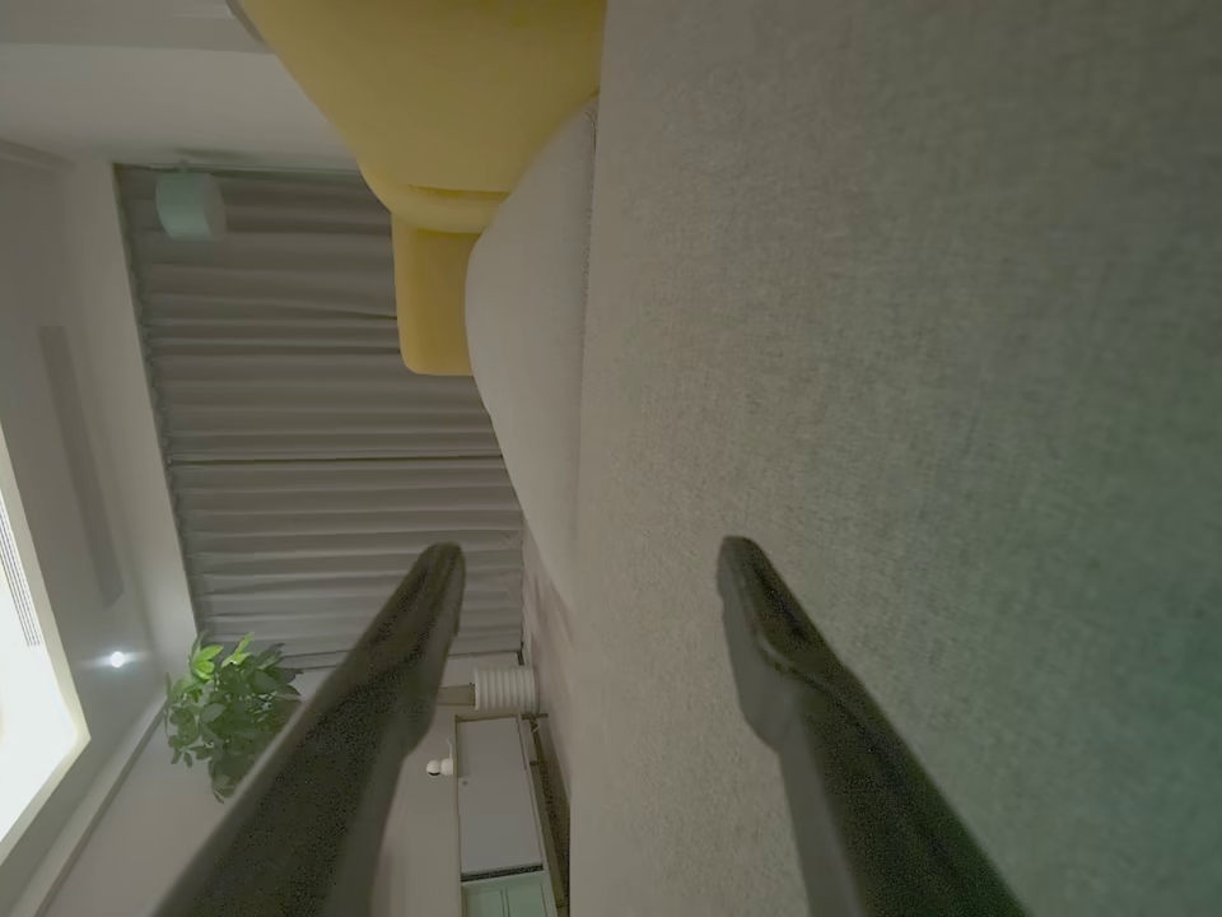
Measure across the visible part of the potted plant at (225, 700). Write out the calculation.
Physical size ≈ 68.0 cm
Endpoints: (182, 760), (261, 652)
Size in pixels = √((261 − 182)² + (760 − 652)²) = 134 px
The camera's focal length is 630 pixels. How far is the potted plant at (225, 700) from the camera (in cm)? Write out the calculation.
Depth = focal length × physical size ÷ size in pixels = 630 × 68.0 ÷ 134 = 319.7 cm
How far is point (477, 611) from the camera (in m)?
4.264
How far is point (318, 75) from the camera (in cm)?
66.8
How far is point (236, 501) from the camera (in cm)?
374.4
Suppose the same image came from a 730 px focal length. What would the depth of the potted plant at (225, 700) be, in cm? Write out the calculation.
Depth = focal length × physical size ÷ size in pixels = 730 × 68.0 ÷ 134 = 370.4 cm
